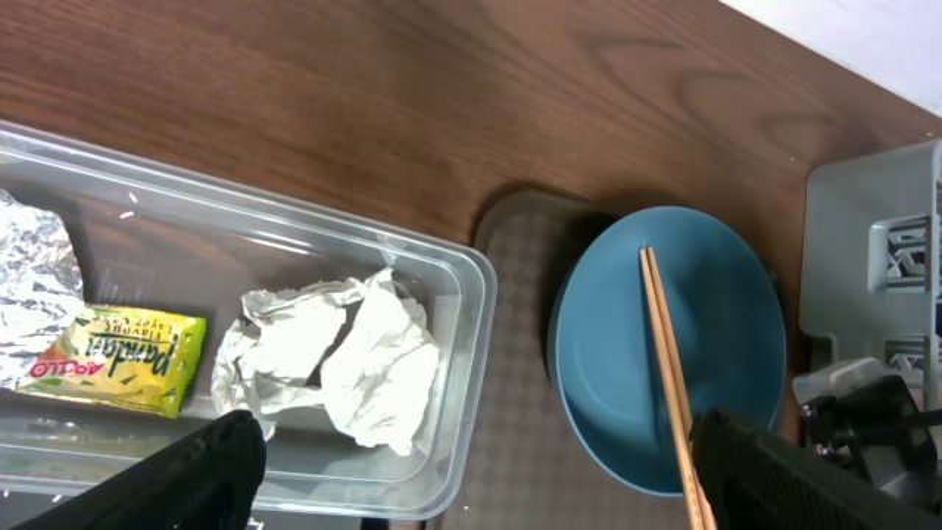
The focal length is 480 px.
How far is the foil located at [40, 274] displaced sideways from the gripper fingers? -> Estimate: 22.8 cm left.
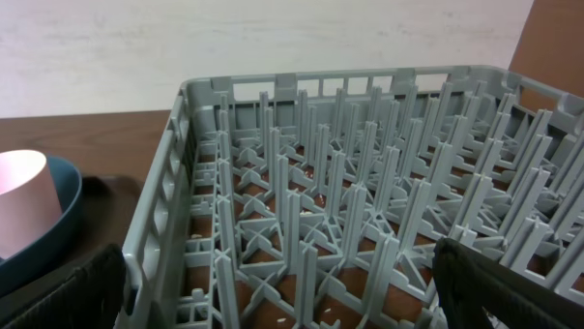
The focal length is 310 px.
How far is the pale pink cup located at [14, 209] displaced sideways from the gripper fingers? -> Estimate: 21.3 cm left.
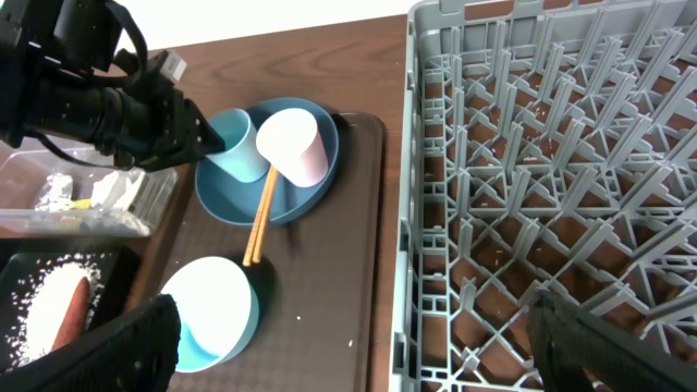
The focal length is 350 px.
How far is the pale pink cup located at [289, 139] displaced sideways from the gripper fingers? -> Estimate: 7.0 cm left.
